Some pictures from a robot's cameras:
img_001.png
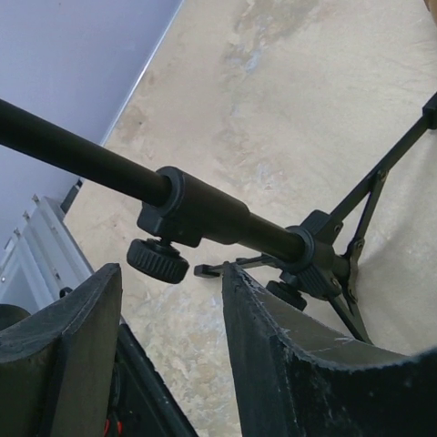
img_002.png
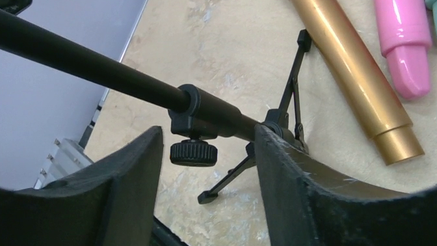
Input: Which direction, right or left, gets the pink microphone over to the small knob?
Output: left
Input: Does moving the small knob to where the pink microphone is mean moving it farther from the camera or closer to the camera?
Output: farther
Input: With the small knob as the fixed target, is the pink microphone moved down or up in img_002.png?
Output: down
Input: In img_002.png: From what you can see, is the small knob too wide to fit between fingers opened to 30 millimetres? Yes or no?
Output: no
